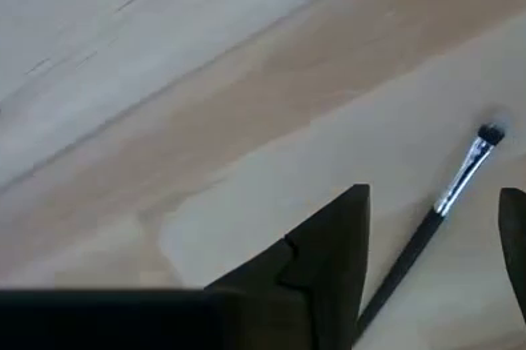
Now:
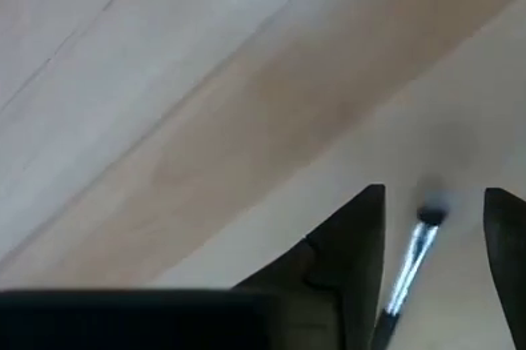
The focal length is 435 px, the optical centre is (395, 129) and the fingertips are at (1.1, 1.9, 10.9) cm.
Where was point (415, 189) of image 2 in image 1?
[476, 114]
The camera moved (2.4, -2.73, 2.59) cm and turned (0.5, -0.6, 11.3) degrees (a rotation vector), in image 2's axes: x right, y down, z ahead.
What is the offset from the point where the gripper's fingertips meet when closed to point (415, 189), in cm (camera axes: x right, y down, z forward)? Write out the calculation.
Match in image 1: (476, 114)
Lens distortion: small
With the camera's turn undone = (476, 114) rotated by (-0.5, 0.6, -11.3) degrees = (477, 102)
Parallax in y = 102 - 189 = -87 px
Pixels from centre = 102 - 129 = -27 px
Depth = (focal length * move down - pixels from centre * move ahead) / parallax = (435 * (-2.73) - (-27) * 2.59) / (-87) = (-1187.55 - (-69.93)) / (-87) = -1117.62 / (-87) = 12.8 cm
Right of the camera = (x - centre x) * depth / focal length = (415 - 395) * 12.8 / 435 = 0.6 cm
Down from the camera = (y - centre y) * depth / focal length = (189 - 129) * 12.8 / 435 = 1.8 cm
Offset = (right, down, depth) - fingertips = (0.6, 1.8, 12.8) - (1.1, 1.9, 10.9) = (-0.5, -0.1, 1.9) cm
Between the fingers? no
